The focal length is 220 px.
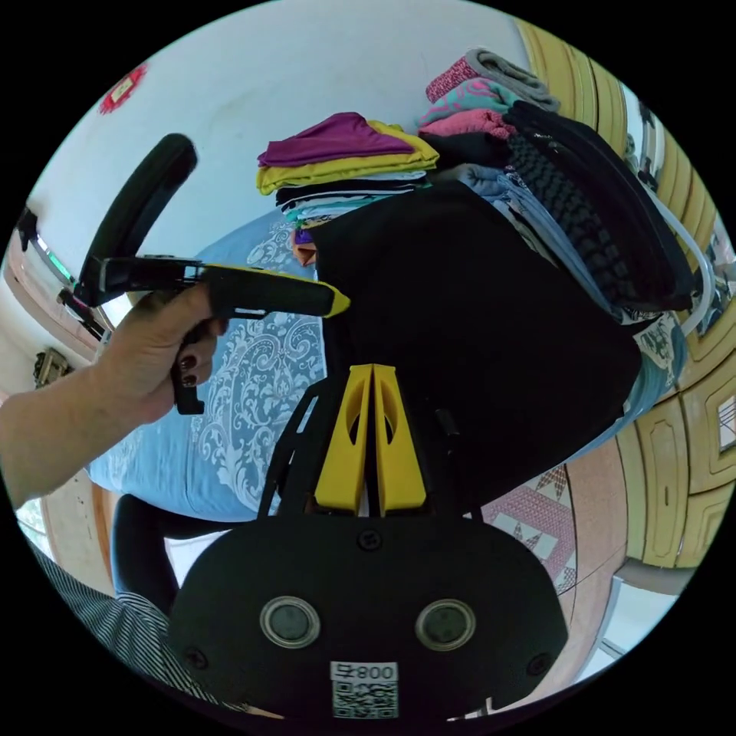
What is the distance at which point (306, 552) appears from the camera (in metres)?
0.04

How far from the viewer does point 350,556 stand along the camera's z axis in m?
0.04
